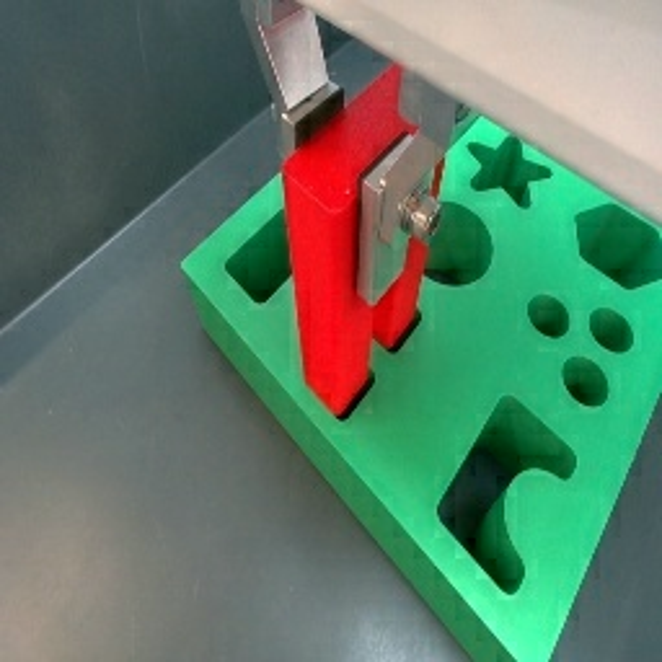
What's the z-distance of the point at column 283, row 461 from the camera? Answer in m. 0.238 m.
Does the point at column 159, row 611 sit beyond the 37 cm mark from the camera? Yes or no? No.
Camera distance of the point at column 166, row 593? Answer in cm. 20.9 cm.
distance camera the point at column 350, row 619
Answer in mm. 202 mm.
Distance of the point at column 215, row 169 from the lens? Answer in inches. 13.8 in.
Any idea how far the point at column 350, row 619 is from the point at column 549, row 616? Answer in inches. 3.6 in.
